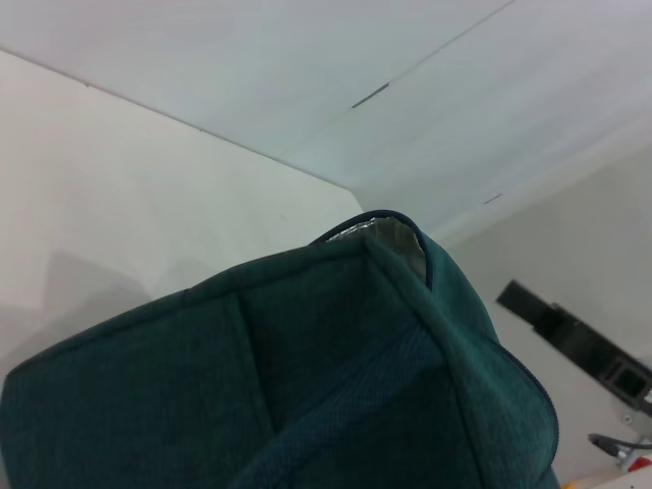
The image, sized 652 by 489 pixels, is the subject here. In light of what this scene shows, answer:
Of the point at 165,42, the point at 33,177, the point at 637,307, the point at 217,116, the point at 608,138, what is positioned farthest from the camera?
the point at 637,307

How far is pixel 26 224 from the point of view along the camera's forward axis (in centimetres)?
32.5

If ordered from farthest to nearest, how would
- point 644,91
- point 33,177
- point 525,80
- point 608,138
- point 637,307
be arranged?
point 637,307 > point 608,138 > point 644,91 > point 525,80 > point 33,177

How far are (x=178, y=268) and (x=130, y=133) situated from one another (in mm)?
108

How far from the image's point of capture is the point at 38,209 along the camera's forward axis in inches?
13.25

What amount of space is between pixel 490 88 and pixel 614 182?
0.924m

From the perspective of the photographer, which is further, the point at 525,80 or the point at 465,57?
the point at 525,80

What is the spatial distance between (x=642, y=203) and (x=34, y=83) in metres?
1.423

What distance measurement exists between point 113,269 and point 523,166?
0.901 meters

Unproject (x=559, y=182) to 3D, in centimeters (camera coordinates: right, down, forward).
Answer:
(54.2, -14.7, 141.3)

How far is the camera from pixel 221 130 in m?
0.561

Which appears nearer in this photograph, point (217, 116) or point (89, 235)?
point (89, 235)

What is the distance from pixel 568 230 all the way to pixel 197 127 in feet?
3.989

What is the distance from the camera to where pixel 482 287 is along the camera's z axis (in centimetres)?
160.2

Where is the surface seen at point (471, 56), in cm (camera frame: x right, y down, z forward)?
(14.9, -18.8, 61.5)

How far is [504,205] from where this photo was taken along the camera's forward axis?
1.375 m

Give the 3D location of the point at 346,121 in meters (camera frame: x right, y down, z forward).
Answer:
(0.028, -0.131, 0.644)

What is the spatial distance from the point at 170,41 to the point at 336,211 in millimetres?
382

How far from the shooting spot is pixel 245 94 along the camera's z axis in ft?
1.702

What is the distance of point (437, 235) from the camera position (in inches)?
54.50

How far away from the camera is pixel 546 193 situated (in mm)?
1456

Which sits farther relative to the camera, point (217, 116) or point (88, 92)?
point (217, 116)

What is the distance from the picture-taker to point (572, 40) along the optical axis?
0.670 m
